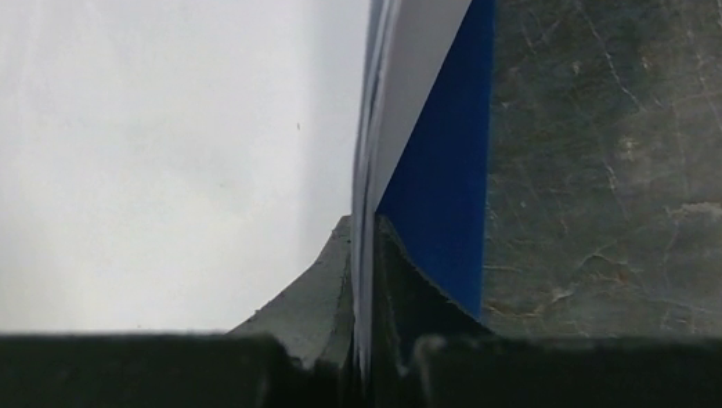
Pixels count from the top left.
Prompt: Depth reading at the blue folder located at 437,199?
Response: roughly 16.9 cm

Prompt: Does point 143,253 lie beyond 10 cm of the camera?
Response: yep

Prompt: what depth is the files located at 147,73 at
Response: roughly 17.2 cm

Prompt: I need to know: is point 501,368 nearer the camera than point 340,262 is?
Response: yep

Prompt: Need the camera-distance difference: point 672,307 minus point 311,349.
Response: roughly 8.5 cm

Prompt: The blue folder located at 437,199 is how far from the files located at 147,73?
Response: roughly 9.1 cm

